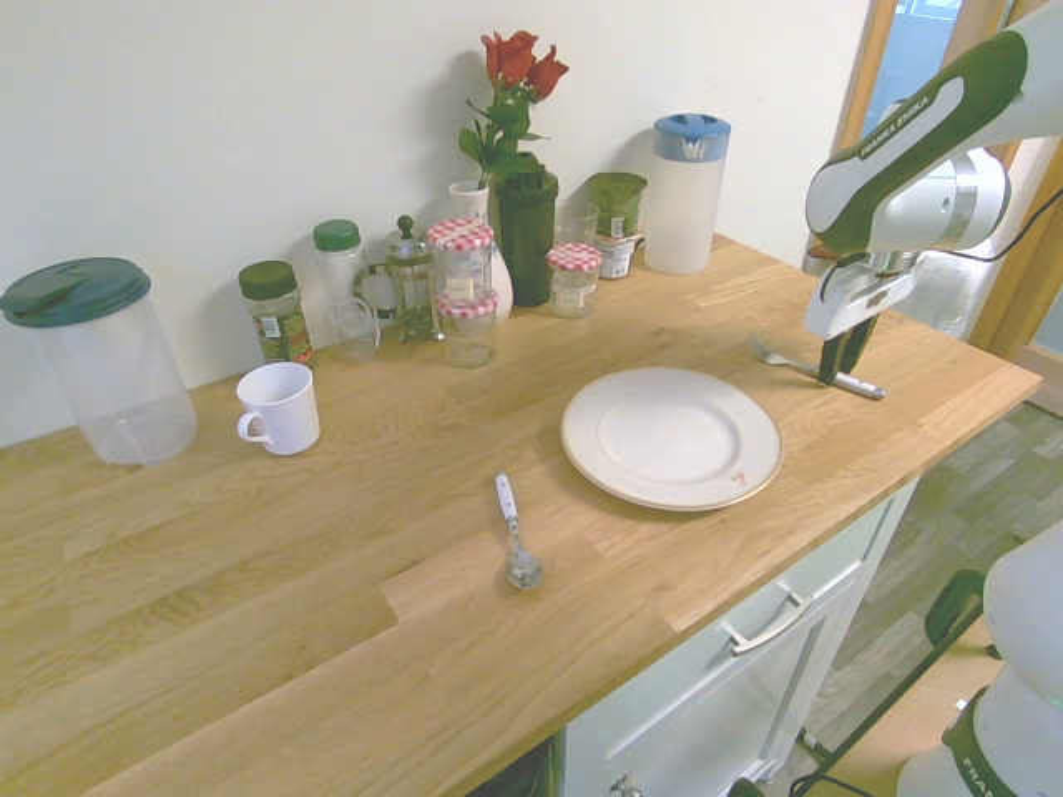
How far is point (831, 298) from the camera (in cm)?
73.4
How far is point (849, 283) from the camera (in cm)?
72.7
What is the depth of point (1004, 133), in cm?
47.2
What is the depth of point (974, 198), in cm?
59.8
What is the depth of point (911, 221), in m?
0.61
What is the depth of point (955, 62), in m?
0.48
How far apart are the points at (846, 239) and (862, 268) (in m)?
0.15
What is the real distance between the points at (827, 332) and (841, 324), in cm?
2.5
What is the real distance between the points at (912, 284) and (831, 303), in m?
0.18
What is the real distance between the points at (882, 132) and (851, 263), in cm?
20.3
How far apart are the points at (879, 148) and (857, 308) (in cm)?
25.3
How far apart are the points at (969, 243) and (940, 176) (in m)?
0.08
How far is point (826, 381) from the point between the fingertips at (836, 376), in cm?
3.0
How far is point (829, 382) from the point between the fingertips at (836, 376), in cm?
3.1
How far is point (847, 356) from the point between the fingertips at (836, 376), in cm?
3.1
